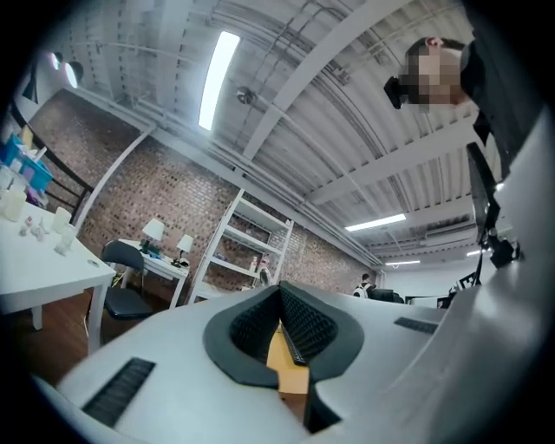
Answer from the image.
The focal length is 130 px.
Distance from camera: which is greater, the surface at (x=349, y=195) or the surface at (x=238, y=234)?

the surface at (x=349, y=195)

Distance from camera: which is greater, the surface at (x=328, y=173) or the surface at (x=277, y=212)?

the surface at (x=277, y=212)

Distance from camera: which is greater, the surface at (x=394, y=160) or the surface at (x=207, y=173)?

the surface at (x=207, y=173)

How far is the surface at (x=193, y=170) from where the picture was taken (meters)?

1.94 m

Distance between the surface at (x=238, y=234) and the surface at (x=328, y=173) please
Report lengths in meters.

1.79 m

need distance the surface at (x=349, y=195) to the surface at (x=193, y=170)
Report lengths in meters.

2.96 m

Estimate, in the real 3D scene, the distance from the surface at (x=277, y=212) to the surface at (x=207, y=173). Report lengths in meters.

1.52 m

